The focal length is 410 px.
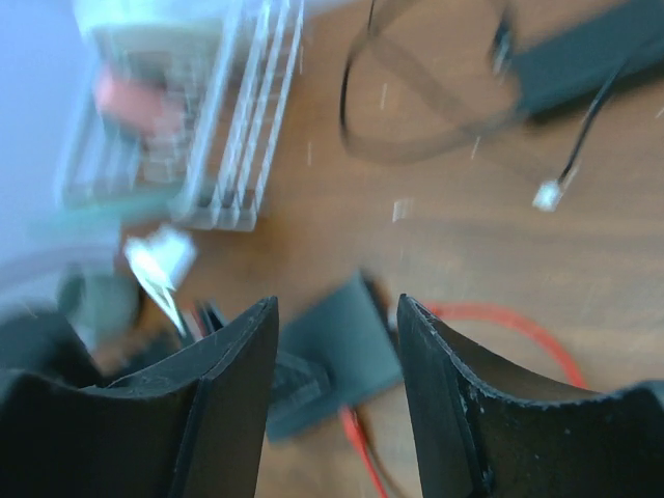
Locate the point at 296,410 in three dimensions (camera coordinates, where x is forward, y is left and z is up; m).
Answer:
(0.368, 0.040, -0.140)

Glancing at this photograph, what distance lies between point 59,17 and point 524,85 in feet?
2.23

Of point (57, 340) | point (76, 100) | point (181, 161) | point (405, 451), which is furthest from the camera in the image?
point (76, 100)

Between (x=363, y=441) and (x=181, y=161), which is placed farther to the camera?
(x=181, y=161)

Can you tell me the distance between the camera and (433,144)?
14.47 inches

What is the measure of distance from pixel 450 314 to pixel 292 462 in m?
0.21

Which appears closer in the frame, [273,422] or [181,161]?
[273,422]

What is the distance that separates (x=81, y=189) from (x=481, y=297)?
633 mm

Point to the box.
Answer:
[348,337]

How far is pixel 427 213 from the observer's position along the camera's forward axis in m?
0.36

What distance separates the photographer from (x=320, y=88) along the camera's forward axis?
463 millimetres

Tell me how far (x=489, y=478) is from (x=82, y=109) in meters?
0.77

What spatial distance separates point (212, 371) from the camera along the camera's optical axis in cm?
7.9

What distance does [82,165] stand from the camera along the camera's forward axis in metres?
0.65

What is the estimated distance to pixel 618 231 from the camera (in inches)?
10.82

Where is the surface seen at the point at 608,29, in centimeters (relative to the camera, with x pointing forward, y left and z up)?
(26.8, -17.8, 15.0)

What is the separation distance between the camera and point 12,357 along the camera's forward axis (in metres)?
0.21

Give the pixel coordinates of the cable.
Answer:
(498,316)

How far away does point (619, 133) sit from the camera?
0.935 feet
